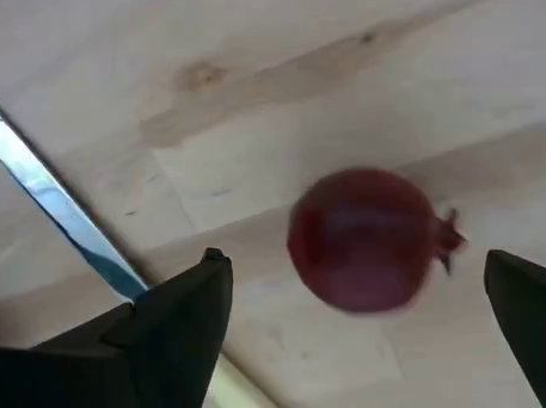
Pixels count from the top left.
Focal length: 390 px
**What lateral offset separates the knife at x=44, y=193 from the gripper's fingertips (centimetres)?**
Probably 12.6 cm to the left.

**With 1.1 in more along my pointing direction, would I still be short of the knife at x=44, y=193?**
Yes.

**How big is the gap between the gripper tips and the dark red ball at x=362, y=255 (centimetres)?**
About 0.7 cm straight-line.

